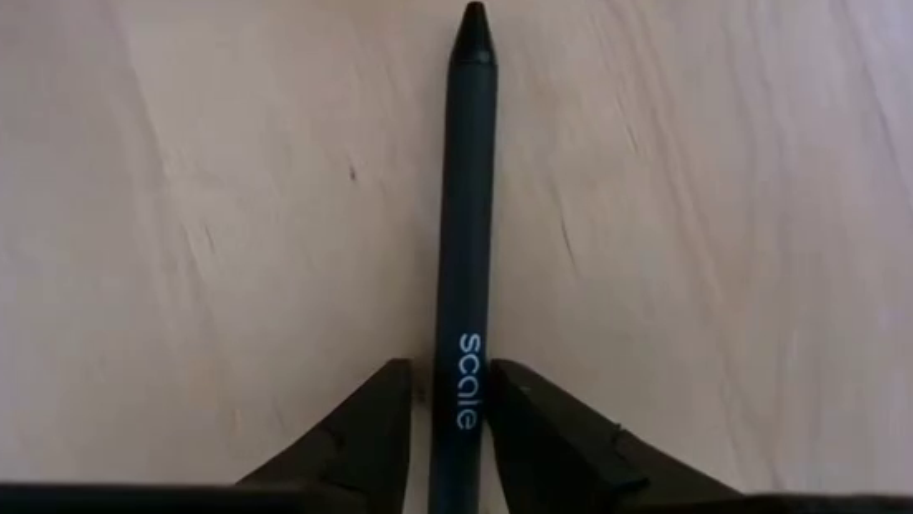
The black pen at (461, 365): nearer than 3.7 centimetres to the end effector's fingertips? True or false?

True

